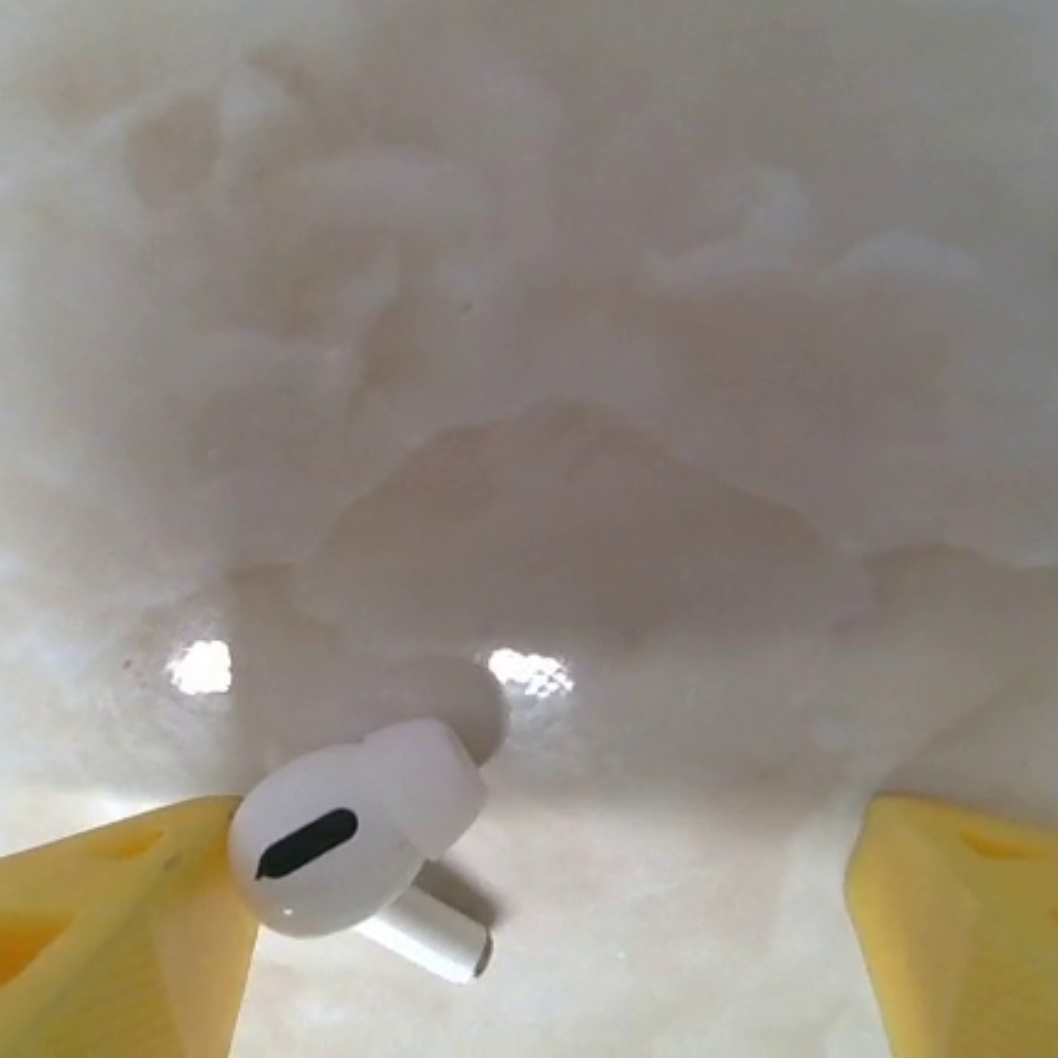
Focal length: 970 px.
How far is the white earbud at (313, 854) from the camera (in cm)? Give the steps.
Physical size ≈ 1.9 cm
Opposite edges: (232, 857), (445, 850)
Apparent size = √((445 - 232)² + (857 - 850)²) = 213 px
Distance = focal length · physical size / apparent size = 970 · 1.9 / 213 = 8.7 cm
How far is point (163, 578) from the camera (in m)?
0.091
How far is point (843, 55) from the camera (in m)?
0.069
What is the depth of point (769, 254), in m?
0.074
